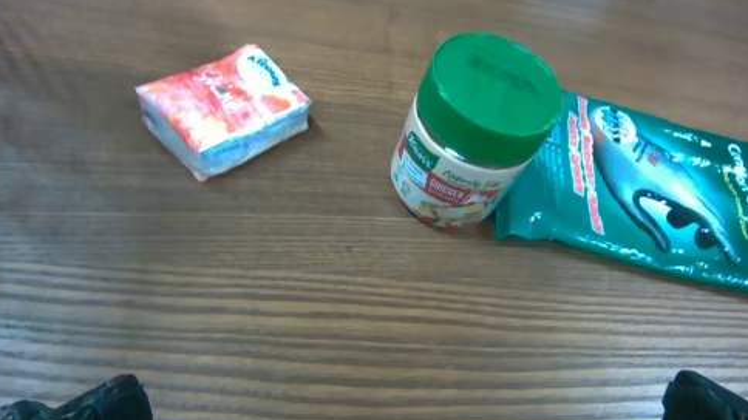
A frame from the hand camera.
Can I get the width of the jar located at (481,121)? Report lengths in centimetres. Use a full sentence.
The width across the jar located at (481,121) works out to 6.1 centimetres.

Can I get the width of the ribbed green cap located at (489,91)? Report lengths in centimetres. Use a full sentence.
The width across the ribbed green cap located at (489,91) works out to 6.1 centimetres.

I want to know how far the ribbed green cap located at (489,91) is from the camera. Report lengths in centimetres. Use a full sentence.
Along the camera's viewing axis, the ribbed green cap located at (489,91) is 22.6 centimetres out.

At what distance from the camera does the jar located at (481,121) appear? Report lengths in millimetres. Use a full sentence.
The range from the camera to the jar located at (481,121) is 216 millimetres.

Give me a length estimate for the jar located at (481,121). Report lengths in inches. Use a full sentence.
In the real world, the longest dimension of the jar located at (481,121) is about 4.0 inches.

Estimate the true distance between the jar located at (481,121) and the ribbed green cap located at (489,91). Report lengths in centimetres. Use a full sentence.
distance from the jar located at (481,121) to the ribbed green cap located at (489,91) is roughly 1.9 centimetres

